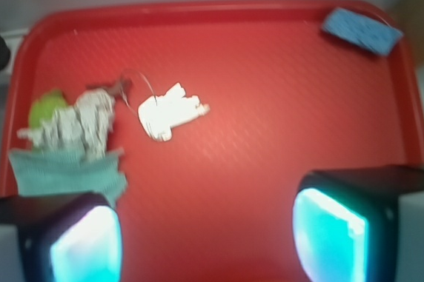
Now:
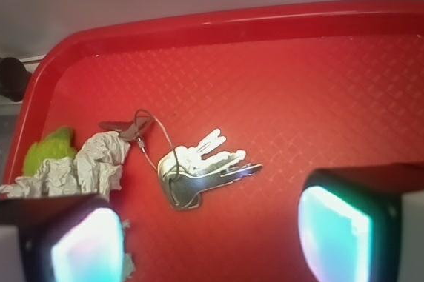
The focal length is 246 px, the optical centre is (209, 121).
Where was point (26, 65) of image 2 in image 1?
[3, 40]
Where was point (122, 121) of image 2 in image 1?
[105, 82]
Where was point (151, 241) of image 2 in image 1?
[138, 162]
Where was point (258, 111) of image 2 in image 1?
[205, 72]
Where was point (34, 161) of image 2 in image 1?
[41, 113]
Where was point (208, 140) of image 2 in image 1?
[172, 90]
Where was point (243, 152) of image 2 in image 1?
[197, 99]
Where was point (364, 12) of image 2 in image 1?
[271, 6]
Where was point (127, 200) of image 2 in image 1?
[118, 137]
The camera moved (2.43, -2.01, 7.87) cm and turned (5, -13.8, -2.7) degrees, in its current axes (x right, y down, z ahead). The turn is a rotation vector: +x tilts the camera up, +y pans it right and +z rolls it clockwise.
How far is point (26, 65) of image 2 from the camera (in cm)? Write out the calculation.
Match in image 1: (3, 40)
Lens distortion: too large to triangulate
Estimated depth: about 24.0 cm
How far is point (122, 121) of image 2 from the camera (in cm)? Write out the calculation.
Match in image 1: (105, 82)
Lens distortion: small
With the camera's turn undone = (105, 82) rotated by (-5, 13.8, 2.7) degrees = (171, 103)
Shift in x = 171 - 122 = 49 px
Pixels from centre = 171 - 209 = -38 px
Depth = (focal length * move right - pixels from centre * move ahead) / shift = (246 * 2.43 - (-38) * 7.87) / 49 = (597.78 - (-299.06)) / 49 = 896.84 / 49 = 18.3 cm
